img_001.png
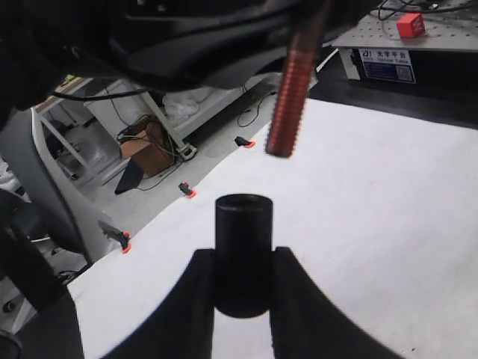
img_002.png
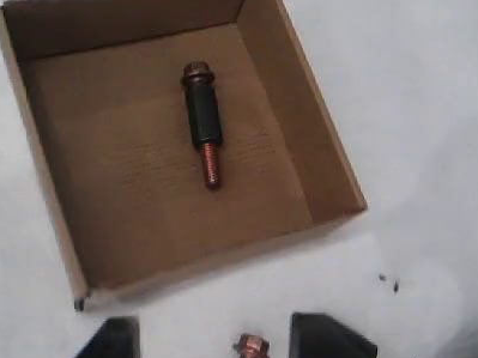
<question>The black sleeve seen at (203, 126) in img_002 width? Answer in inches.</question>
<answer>0.7 inches</answer>
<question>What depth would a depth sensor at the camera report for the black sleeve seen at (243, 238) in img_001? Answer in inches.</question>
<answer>4.2 inches</answer>
